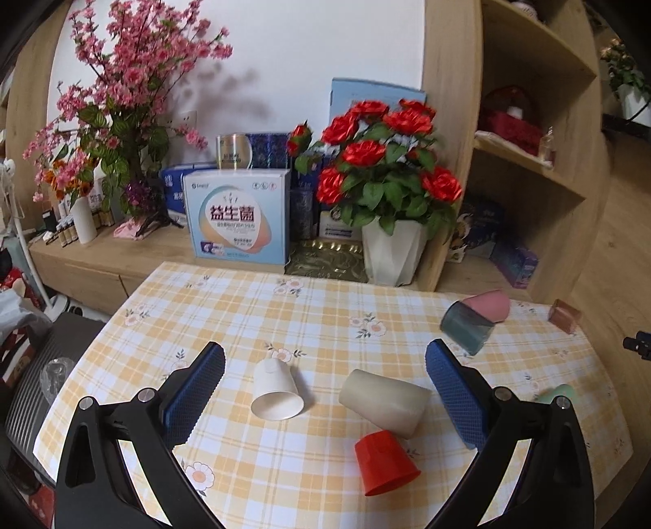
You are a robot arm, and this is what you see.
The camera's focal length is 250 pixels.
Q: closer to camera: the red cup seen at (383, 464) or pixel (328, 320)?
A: The red cup seen at (383, 464)
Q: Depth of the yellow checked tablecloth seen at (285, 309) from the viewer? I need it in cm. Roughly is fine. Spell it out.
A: Forty-seven centimetres
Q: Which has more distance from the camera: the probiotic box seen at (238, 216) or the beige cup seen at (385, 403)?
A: The probiotic box
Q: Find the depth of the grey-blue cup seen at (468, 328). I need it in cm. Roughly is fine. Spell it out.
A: Thirty-nine centimetres
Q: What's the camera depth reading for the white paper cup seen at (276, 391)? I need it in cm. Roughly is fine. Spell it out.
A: Twenty-six centimetres
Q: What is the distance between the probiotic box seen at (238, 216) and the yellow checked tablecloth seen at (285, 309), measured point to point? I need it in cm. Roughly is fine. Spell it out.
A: Twenty-eight centimetres
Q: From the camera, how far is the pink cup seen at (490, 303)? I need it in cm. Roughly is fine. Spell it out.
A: Forty-three centimetres
